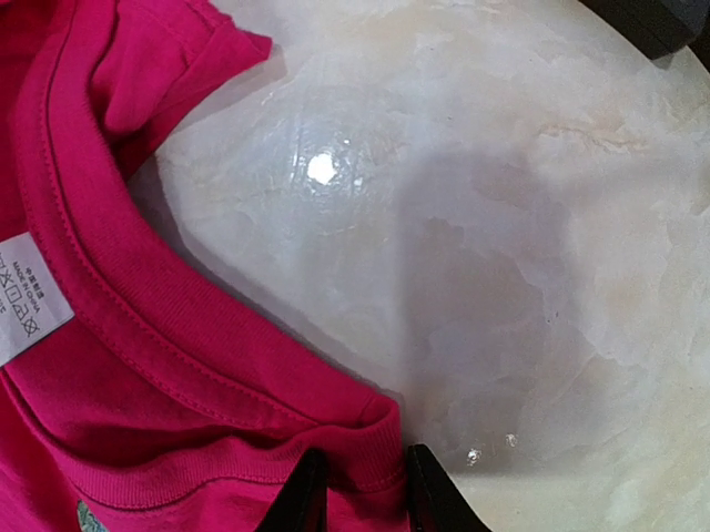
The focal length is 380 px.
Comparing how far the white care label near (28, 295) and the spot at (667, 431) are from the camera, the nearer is the white care label near (28, 295).
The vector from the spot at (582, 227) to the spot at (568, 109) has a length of 29 millimeters.
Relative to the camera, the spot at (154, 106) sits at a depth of 75 millimeters.
